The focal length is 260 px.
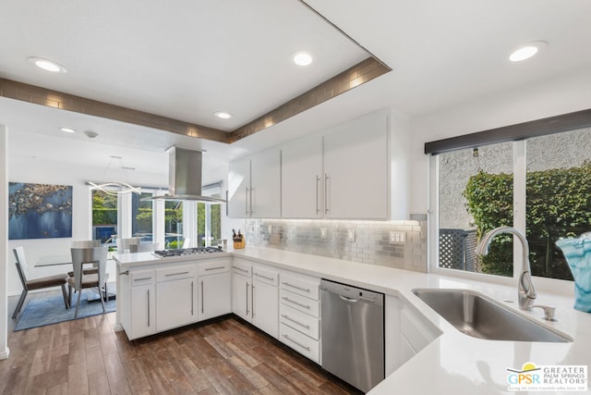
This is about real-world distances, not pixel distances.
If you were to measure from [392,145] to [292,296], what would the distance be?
1.66 metres

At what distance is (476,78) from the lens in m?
1.73

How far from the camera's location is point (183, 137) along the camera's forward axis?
300cm

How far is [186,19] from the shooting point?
140 centimetres

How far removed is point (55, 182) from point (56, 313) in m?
2.66

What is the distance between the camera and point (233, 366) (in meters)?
2.40

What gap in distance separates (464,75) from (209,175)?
5.45 metres

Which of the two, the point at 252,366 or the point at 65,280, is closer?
the point at 252,366

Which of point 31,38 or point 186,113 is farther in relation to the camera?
point 186,113

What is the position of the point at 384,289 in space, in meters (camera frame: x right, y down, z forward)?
(0.62, 0.64, 1.84)

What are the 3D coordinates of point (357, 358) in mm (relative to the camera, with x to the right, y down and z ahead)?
(469, 1208, 1986)

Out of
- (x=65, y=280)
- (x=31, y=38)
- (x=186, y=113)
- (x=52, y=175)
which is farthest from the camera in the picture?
(x=52, y=175)

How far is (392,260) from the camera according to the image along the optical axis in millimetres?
2484

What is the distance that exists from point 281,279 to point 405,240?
127 centimetres

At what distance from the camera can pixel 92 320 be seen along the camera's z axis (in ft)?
11.5

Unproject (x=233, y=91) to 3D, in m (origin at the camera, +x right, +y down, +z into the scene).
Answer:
(-0.52, -0.89, 2.21)

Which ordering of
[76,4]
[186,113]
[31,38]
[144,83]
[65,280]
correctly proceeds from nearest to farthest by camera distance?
[76,4] → [31,38] → [144,83] → [186,113] → [65,280]

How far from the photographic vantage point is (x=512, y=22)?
48.3 inches

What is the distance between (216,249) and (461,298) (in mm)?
2889

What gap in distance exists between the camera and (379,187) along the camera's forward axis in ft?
7.27

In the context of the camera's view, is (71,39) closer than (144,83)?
Yes

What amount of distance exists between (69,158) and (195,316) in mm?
3974

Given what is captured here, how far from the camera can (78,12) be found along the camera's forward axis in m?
1.34
